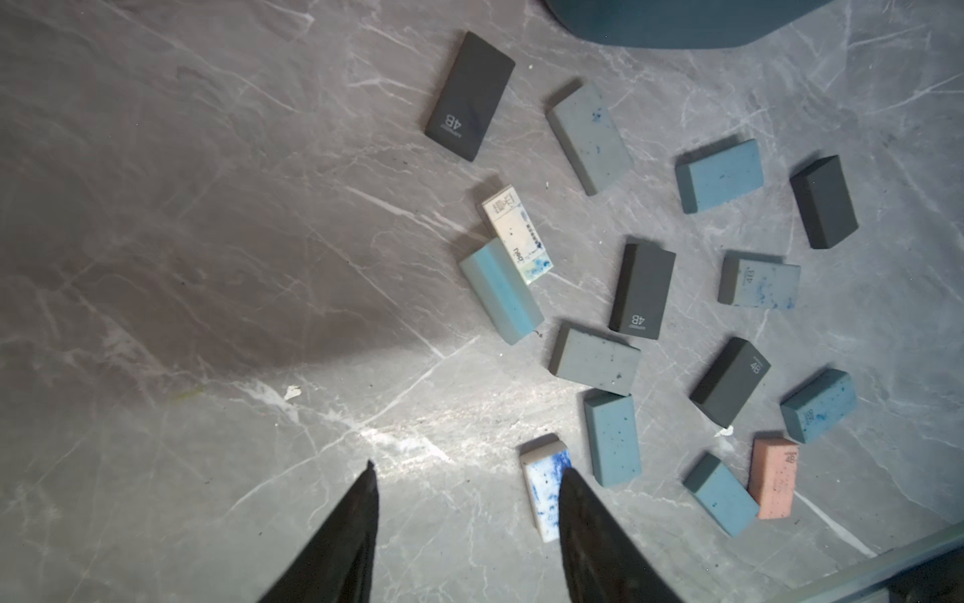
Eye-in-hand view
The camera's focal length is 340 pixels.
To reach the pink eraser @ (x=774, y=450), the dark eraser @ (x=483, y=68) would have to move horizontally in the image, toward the right.
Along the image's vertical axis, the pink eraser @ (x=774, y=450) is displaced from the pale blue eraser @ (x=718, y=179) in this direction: down.
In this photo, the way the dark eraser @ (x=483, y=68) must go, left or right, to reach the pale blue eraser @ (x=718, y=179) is right.
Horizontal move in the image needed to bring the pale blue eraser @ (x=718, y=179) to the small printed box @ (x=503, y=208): left.
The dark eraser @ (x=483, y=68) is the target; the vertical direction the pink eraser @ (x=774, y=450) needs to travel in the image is up.
